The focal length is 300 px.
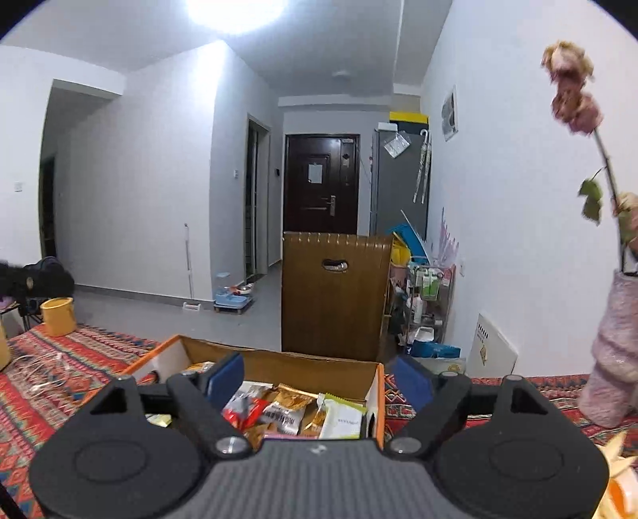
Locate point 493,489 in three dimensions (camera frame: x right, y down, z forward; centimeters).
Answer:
(3.1, 3.6, 3.7)

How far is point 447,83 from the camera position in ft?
5.46

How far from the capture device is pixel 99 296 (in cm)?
287.8

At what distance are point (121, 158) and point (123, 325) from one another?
1821mm

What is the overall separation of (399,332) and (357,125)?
3.46 metres

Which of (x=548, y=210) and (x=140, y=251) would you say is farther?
(x=140, y=251)

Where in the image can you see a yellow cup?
[59, 315]

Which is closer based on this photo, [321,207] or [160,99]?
[160,99]

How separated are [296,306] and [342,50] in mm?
2920

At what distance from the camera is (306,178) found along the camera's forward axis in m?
4.45

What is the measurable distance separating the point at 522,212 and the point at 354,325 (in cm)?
76.1

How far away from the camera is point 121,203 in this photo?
261.2 cm

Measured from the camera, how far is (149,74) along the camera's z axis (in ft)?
7.18

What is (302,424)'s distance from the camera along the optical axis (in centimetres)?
35.5

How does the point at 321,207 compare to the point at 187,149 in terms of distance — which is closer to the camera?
the point at 187,149

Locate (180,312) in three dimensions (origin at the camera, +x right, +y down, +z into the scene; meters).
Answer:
(-1.360, 0.231, 2.645)

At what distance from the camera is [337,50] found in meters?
2.42

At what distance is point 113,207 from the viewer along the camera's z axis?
8.670 ft
